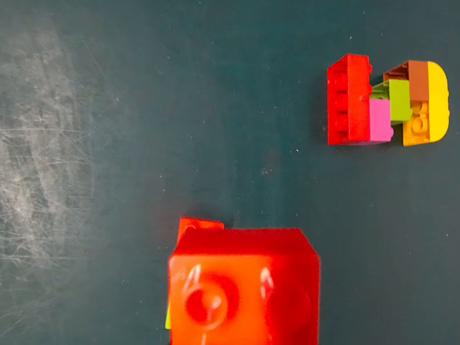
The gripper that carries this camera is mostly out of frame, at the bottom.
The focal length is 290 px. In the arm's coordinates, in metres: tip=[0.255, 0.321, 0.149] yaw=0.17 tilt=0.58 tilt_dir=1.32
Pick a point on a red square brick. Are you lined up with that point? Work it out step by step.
Red square brick: pixel (244, 307)
Going straight down, the gripper lands at: (234, 343)
Gap right in the picture ≈ -0.006 m, after correcting for the viewing angle (in raw pixels, the point is right of the landing spot)
Gap up in the picture ≈ 0.021 m
Picture right, in the arm's axes = (cos(yaw), sin(yaw)) = (cos(0.17), sin(0.17)) = (0.986, 0.169)
Picture up, in the arm's axes = (-sin(yaw), cos(yaw)) = (-0.169, 0.986)
Move = gap right × picture right + gap up × picture up = -0.006 × (0.986, 0.169) + 0.021 × (-0.169, 0.986) = (-0.009, 0.020) m
Goal = tip + move = (0.255, 0.321) + (-0.009, 0.020) = (0.246, 0.341) m
Length of the move = √((-0.009)² + 0.020²) = 0.022 m
Lined up (within 0.02 m)? 0.022 ≥ 0.02, so no
